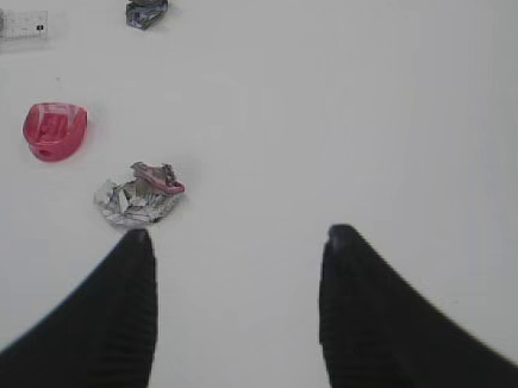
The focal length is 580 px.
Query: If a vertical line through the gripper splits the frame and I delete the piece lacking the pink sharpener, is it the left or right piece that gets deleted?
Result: right
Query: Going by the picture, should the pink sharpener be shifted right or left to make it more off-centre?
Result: left
